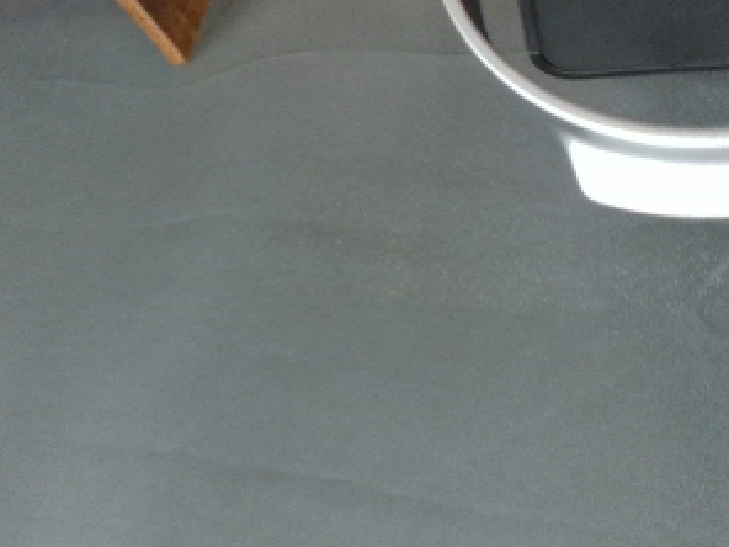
Query: Given point (671, 112) and point (222, 80), return the one farther from the camera.
Result: point (222, 80)
Query: Say whether point (555, 425) is located less than 50 centimeters from the camera that shot this.
Result: yes
Query: Does point (634, 107) or point (419, 25) sit farther from the camera?
Result: point (419, 25)
